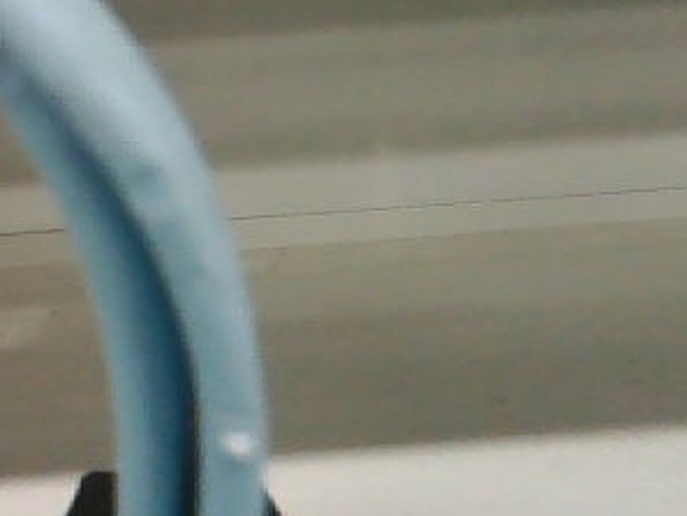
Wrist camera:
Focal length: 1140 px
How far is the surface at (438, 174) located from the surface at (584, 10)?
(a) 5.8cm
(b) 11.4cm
(b) 11.4cm
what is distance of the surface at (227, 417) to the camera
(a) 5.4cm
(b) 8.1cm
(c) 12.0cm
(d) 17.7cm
(b) 8.1cm
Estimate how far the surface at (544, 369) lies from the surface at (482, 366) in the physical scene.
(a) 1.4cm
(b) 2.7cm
(b) 2.7cm
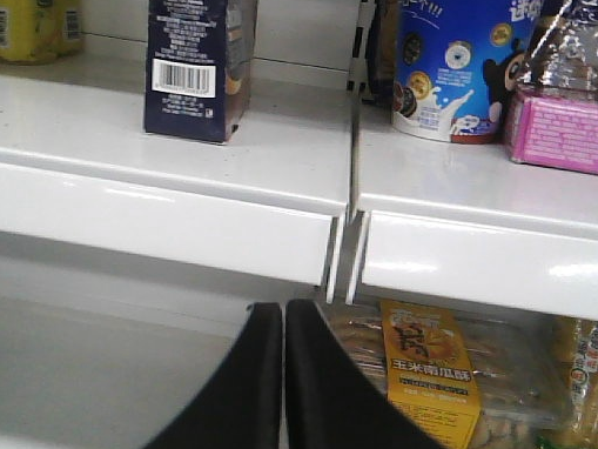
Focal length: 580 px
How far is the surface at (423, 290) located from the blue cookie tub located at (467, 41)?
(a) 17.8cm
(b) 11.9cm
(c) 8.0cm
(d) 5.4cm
(a) 17.8cm
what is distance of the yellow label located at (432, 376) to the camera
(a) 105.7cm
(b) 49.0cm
(b) 49.0cm
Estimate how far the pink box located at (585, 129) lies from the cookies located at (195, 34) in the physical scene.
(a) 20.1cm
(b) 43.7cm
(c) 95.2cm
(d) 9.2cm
(a) 20.1cm
